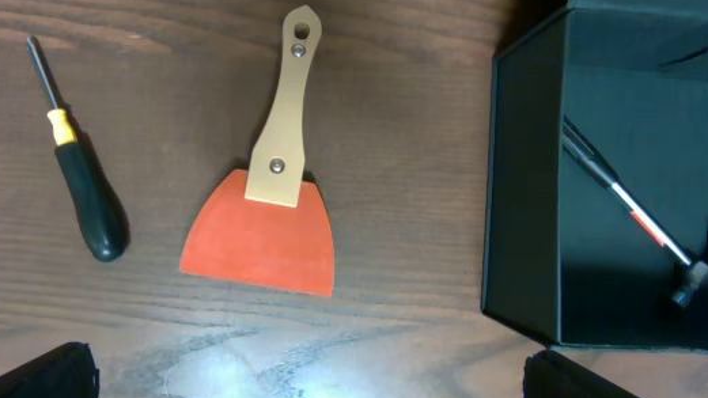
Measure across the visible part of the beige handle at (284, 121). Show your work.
Actual size ≈ 12.7 cm
Edges: (270, 203), (304, 6)
Size in the image = √((304 − 270)² + (203 − 6)²) = 200 px
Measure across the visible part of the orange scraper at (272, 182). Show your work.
Actual size ≈ 17.9 cm
Edges: (255, 284), (302, 7)
Size in the image = √((302 − 255)² + (284 − 7)²) = 281 px
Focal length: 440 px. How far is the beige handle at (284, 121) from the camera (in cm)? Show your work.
Depth = focal length × actual size / size in the image = 440 × 12.7 / 200 = 27.9 cm
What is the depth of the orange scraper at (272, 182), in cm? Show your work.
Depth = focal length × actual size / size in the image = 440 × 17.9 / 281 = 28.0 cm
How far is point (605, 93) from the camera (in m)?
0.31
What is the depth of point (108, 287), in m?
0.28
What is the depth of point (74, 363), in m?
0.09
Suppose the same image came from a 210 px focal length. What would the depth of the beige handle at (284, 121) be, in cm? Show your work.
Depth = focal length × actual size / size in the image = 210 × 12.7 / 200 = 13.3 cm
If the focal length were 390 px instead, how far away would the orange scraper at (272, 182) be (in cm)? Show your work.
Depth = focal length × actual size / size in the image = 390 × 17.9 / 281 = 24.8 cm
